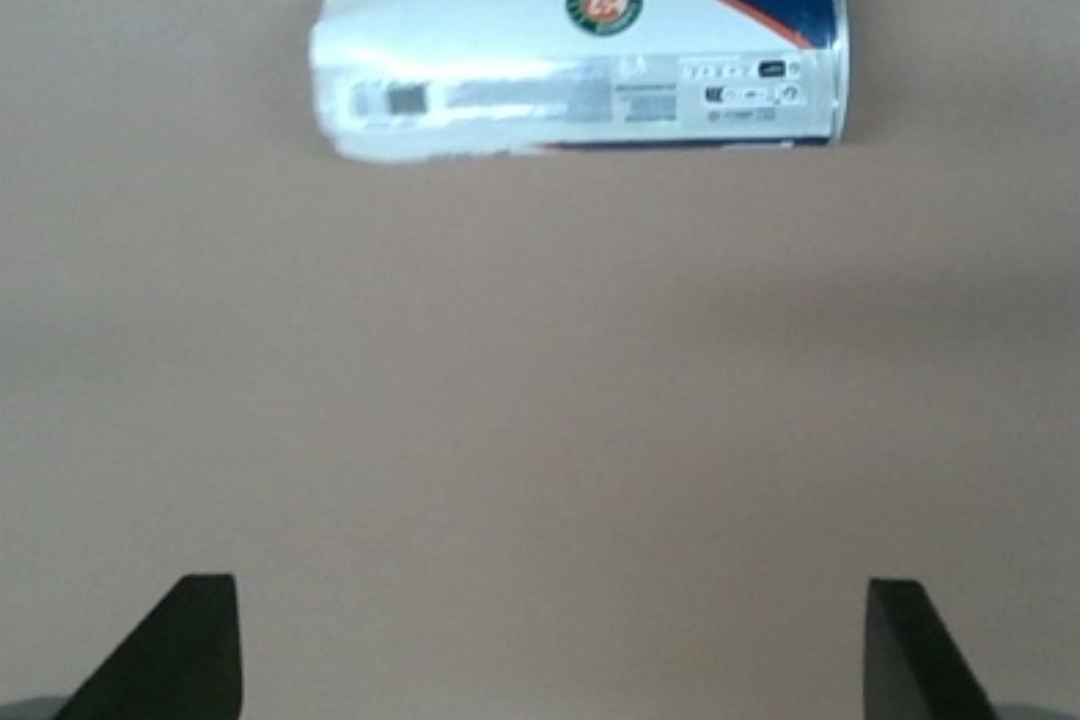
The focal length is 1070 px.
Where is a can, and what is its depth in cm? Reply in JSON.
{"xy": [625, 59], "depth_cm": 40.8}
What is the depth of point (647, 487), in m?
0.520
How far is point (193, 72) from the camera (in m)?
0.486
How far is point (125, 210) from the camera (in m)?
0.500
